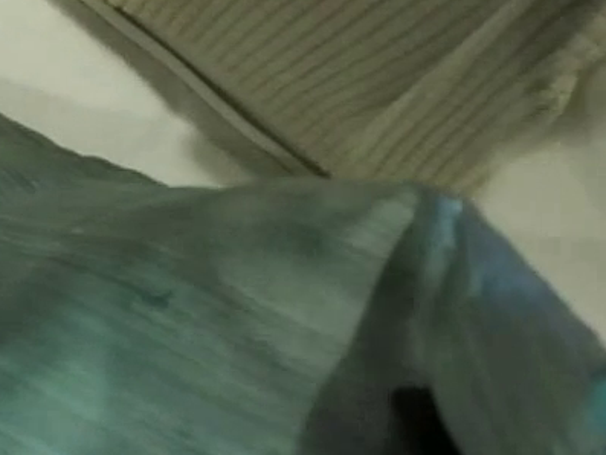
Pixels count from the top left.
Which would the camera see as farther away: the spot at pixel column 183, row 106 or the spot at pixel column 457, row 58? the spot at pixel column 183, row 106
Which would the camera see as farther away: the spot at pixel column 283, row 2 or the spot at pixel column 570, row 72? the spot at pixel column 283, row 2
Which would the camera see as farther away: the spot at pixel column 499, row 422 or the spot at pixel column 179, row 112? the spot at pixel column 179, row 112
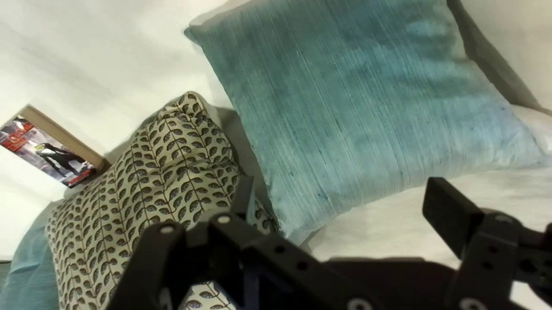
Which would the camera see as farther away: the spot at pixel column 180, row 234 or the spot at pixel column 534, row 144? the spot at pixel column 534, row 144
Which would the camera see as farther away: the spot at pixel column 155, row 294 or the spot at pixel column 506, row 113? the spot at pixel column 506, row 113
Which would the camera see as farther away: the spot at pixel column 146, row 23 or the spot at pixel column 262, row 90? the spot at pixel column 146, row 23
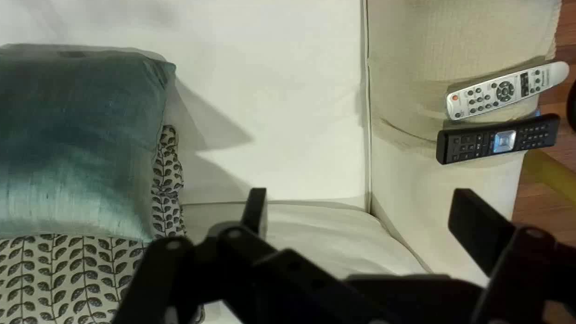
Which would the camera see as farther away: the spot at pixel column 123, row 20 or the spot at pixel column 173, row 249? the spot at pixel column 123, row 20
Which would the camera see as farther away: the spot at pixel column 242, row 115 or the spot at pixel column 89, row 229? the spot at pixel column 242, row 115
